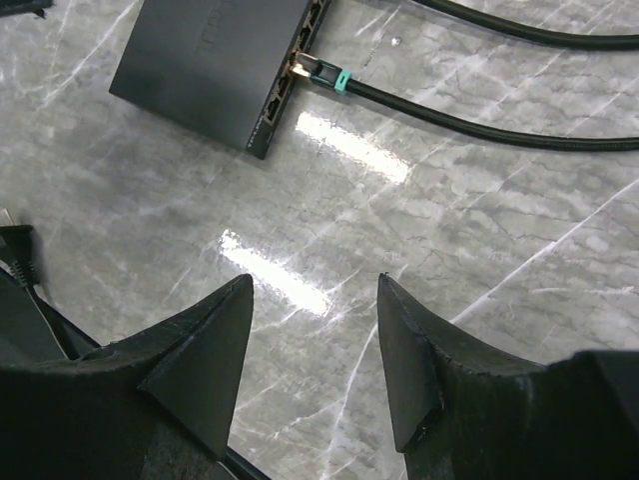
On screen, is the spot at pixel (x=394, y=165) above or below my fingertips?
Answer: above
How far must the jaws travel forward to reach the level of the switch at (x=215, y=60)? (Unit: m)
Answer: approximately 0.133 m
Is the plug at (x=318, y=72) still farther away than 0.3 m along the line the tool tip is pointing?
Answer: no
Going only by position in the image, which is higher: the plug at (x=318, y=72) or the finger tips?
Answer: the plug at (x=318, y=72)
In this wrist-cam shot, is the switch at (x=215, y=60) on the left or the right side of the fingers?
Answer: left
